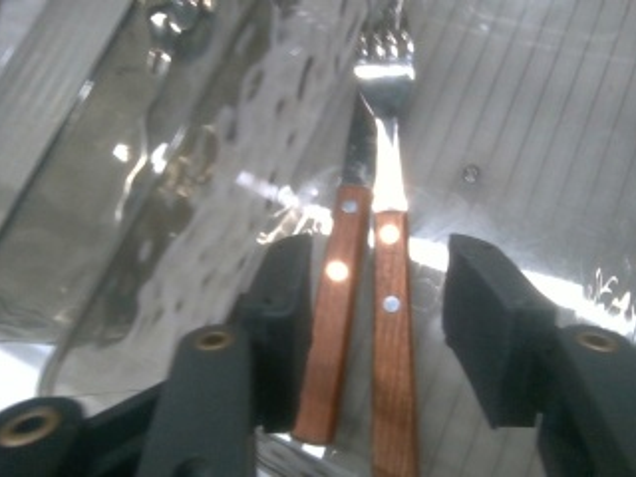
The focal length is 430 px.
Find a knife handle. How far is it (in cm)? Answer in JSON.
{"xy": [320, 394], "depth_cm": 14.8}
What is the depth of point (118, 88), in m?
0.144
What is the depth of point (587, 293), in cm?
16.5
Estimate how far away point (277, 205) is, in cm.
19.4
